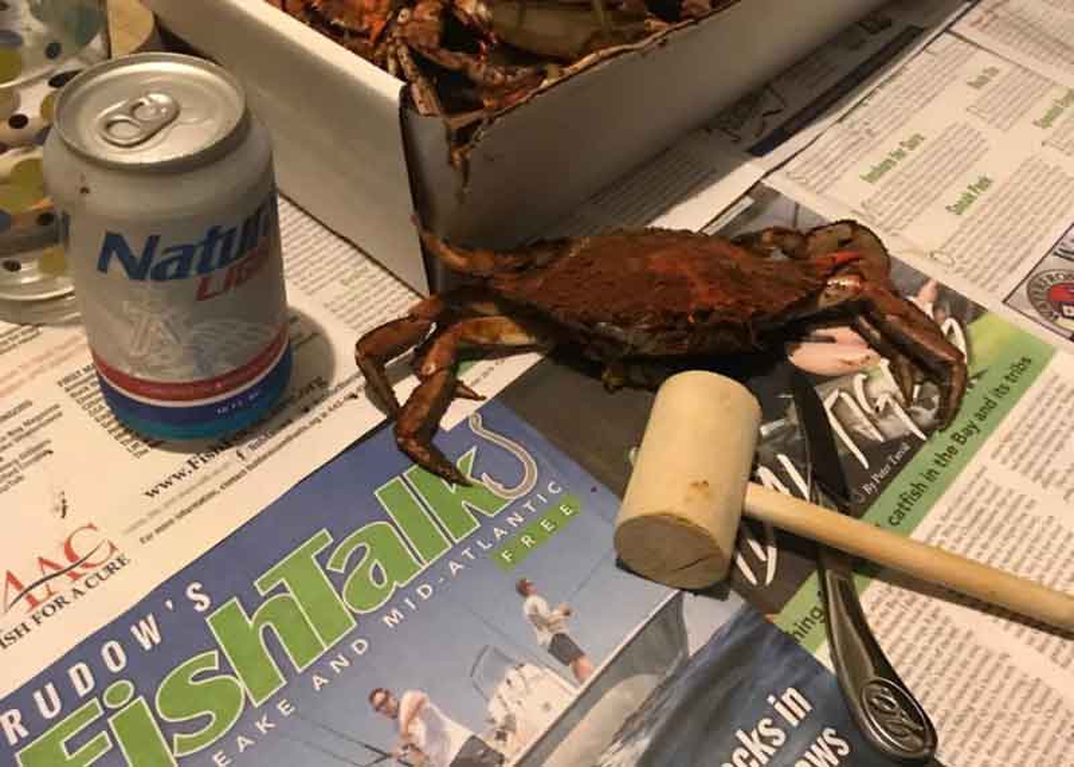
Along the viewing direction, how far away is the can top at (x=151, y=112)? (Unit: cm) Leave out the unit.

46.0

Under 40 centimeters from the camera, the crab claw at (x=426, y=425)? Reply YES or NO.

NO

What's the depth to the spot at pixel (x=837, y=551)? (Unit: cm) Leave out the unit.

51.8

